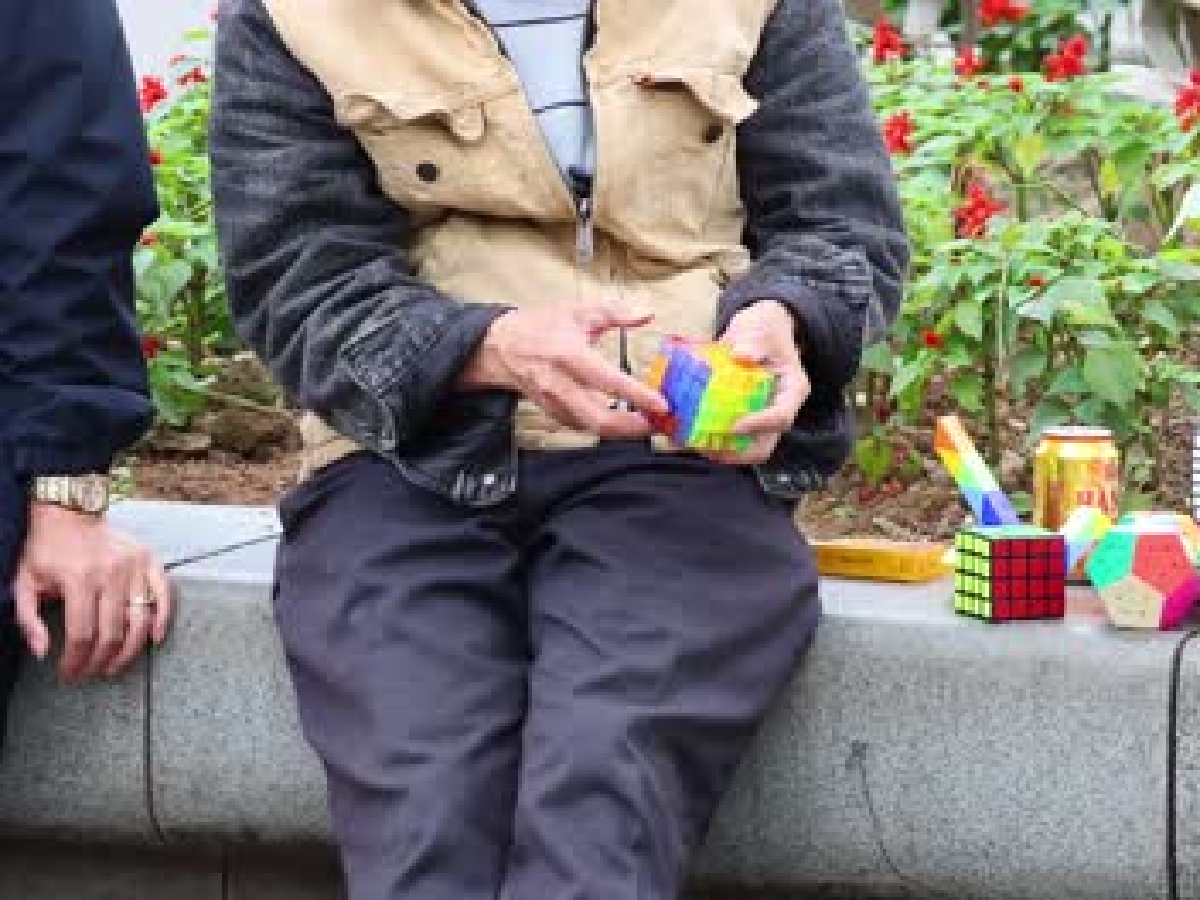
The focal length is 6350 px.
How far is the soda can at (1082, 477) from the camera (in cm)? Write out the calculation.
Endpoints: (1057, 426), (1057, 529)
Physical span ≈ 11.4 cm
Span in pixels = 529 − 426 = 103 px
Distance from the camera = focal length × physical span / span in pixels = 6350 × 11.4 / 103 = 702.8 cm
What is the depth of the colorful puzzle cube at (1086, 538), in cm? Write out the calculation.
Endpoints: (1103, 511), (1067, 578)
Physical span ≈ 8.2 cm
Span in pixels = √((1103 − 1067)² + (578 − 511)²) = 76 px
Distance from the camera = focal length × physical span / span in pixels = 6350 × 8.2 / 76 = 685.1 cm
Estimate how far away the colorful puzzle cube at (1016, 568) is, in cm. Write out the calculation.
Endpoints: (951, 573), (1066, 573)
Physical span ≈ 11.6 cm
Span in pixels = 1066 − 951 = 115 px
Distance from the camera = focal length × physical span / span in pixels = 6350 × 11.6 / 115 = 640.5 cm
